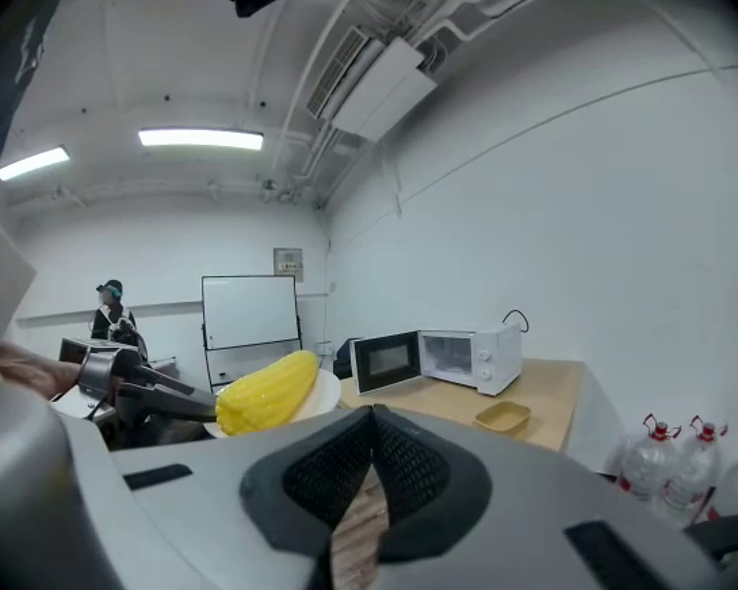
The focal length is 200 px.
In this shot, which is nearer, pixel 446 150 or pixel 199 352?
pixel 446 150

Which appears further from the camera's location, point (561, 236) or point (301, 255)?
point (301, 255)

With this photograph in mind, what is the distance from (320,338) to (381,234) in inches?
68.08

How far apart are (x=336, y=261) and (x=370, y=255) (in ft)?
2.691

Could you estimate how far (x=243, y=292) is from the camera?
217.8 cm

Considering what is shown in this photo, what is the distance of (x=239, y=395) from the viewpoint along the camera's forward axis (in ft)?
0.483

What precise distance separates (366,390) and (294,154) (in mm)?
2761

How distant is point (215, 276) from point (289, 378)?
2498 mm

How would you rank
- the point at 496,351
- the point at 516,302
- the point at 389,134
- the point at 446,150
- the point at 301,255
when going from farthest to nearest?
the point at 301,255, the point at 389,134, the point at 446,150, the point at 516,302, the point at 496,351

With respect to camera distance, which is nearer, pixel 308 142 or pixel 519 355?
pixel 519 355

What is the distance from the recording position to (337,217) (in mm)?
2850

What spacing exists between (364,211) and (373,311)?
115.7 centimetres

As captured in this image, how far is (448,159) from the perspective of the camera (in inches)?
53.02

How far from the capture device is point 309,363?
22.9 centimetres

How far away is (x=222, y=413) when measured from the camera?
5.19 inches

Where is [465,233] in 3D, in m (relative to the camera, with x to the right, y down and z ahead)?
(0.654, -0.426, 1.288)

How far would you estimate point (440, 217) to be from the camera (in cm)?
145.1

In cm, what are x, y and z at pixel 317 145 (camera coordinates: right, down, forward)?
(-58.1, -166.7, 196.8)

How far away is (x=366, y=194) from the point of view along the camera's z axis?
224.6cm

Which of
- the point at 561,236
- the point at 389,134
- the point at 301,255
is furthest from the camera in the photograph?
the point at 301,255

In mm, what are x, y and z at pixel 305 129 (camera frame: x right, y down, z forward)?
(-712, -1832, 1866)

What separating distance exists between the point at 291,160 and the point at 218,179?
100.1 centimetres

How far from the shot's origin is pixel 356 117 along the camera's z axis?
144.8 cm
